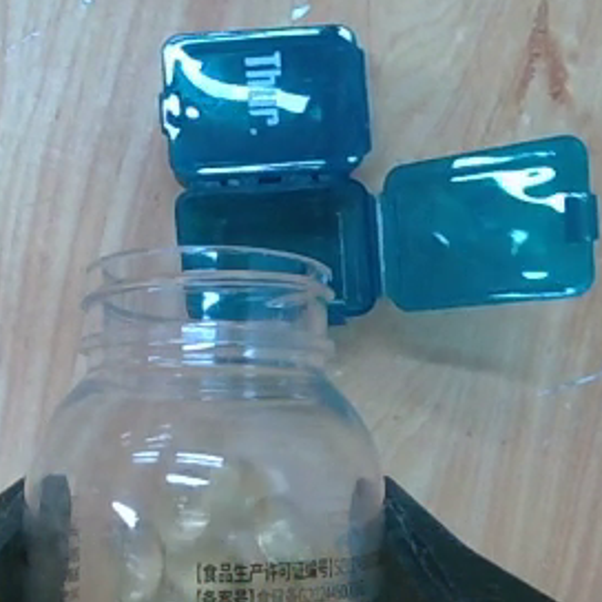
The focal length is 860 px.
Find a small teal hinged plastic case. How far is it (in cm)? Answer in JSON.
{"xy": [266, 122], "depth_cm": 16.7}
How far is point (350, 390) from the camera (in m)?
0.19
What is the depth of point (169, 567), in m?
0.10
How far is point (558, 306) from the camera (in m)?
0.19
